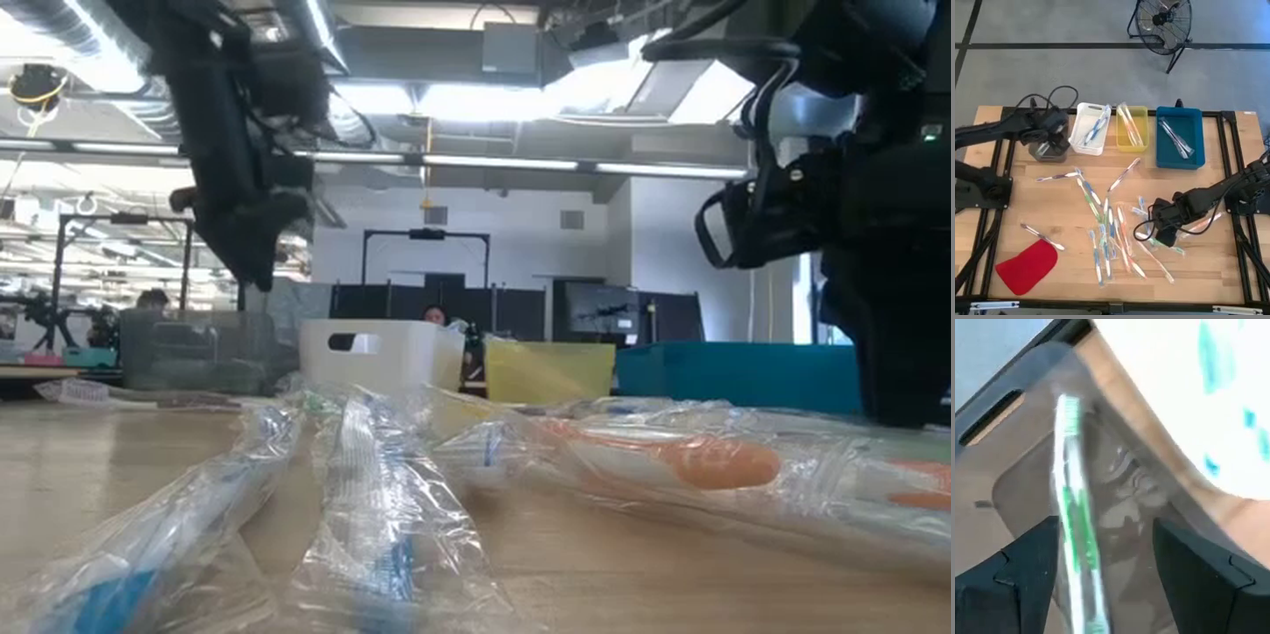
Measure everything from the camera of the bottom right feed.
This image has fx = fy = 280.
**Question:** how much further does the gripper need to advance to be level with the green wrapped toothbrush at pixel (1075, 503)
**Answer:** 8.6 centimetres

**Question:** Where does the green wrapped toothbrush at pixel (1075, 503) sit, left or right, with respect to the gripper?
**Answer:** left

